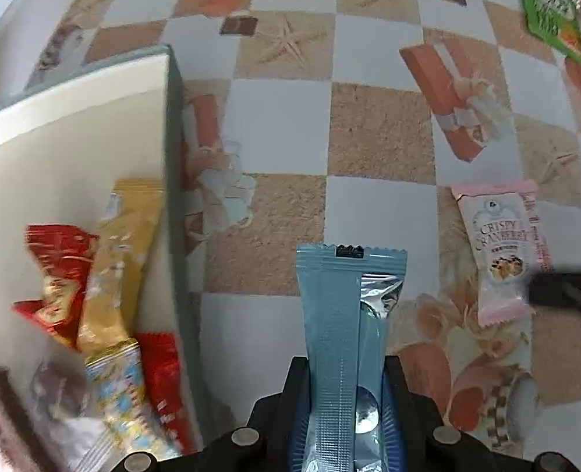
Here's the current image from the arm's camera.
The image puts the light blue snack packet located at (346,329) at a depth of 111 millimetres.
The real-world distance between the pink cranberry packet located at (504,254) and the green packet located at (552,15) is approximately 280 millimetres.
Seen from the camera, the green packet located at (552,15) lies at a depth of 232 millimetres.
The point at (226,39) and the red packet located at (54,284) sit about 188 millimetres from each other.
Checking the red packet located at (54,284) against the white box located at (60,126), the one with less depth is the red packet.
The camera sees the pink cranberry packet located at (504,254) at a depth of 166 millimetres.
